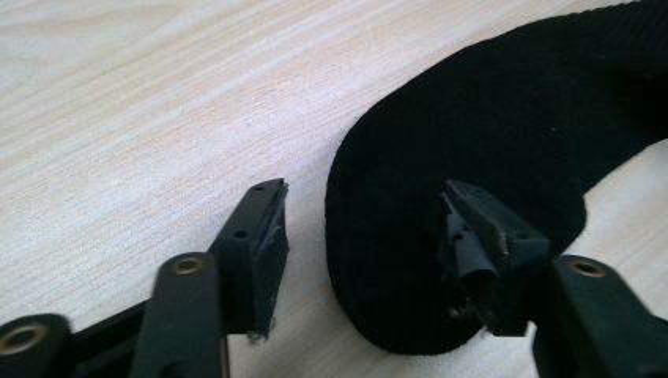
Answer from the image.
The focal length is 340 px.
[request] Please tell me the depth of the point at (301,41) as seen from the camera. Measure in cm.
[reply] It's roughly 14.9 centimetres from the lens.
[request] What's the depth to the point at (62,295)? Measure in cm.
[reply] It's roughly 10.1 centimetres from the lens.
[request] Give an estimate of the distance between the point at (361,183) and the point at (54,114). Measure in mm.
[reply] I get 114 millimetres.
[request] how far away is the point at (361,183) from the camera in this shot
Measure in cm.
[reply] The point at (361,183) sits about 10.8 centimetres away.
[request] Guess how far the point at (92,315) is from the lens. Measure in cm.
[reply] Somewhere near 10.0 centimetres.
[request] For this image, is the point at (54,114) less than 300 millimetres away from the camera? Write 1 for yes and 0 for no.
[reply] 1
